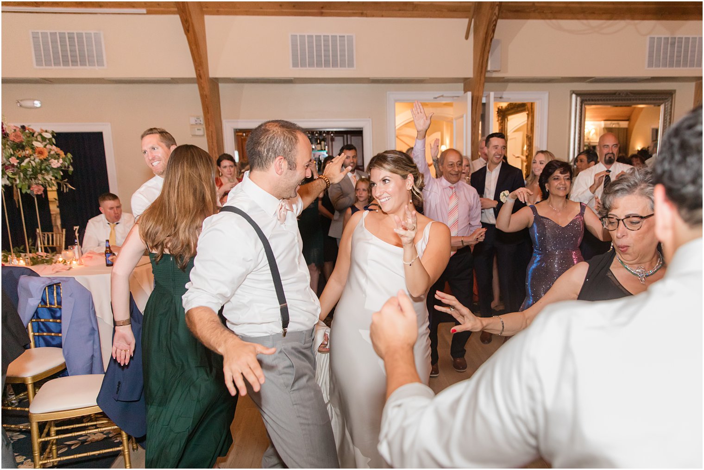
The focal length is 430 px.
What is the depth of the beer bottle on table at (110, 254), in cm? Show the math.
Endpoints: (108, 239), (111, 266)
Real size ≈ 20.5 cm
Apparent size = √((111 − 108)² + (266 − 239)²) = 27 px
Depth = focal length × real size / apparent size = 430 × 20.5 / 27 = 326.5 cm
